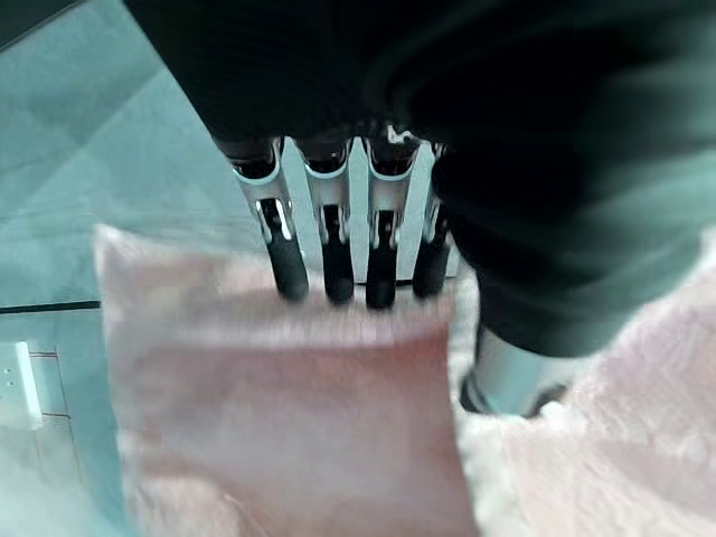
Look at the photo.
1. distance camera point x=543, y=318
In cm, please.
I'd estimate 7.2 centimetres.
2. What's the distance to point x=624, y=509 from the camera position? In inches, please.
Roughly 7.2 inches.
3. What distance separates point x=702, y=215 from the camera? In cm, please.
Approximately 5.1 centimetres.
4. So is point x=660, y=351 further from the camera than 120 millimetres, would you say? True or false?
true
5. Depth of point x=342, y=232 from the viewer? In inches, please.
6.3 inches or so.
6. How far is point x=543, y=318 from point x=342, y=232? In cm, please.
Best guess: 10.5 centimetres.
